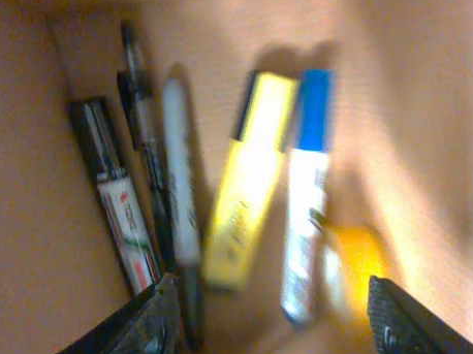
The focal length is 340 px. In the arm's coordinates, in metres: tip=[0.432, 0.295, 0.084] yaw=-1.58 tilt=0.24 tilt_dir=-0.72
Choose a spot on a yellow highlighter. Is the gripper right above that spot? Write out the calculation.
Yellow highlighter: pixel (252, 167)
Where the gripper would land: (252, 205)
Offset right in the image: about 0.000 m
Offset up in the image: about 0.020 m
Image right, in the arm's axes = (cos(yaw), sin(yaw)) = (cos(-1.58), sin(-1.58)) = (-0.009, -1.000)
Image up, in the arm's axes = (-sin(yaw), cos(yaw)) = (1.000, -0.009)
Move = offset right * image right + offset up * image up = 0.000 * (-0.009, -1.000) + 0.020 * (1.000, -0.009) = (0.020, 0.000) m
Goal = tip + move = (0.432, 0.295) + (0.020, 0.000) = (0.452, 0.295) m
Distance to move = sqrt(0.020^2 + 0.000^2) = 0.02000 m
Lined up (within 0.02 m)? 0.02000 >= 0.02, so no
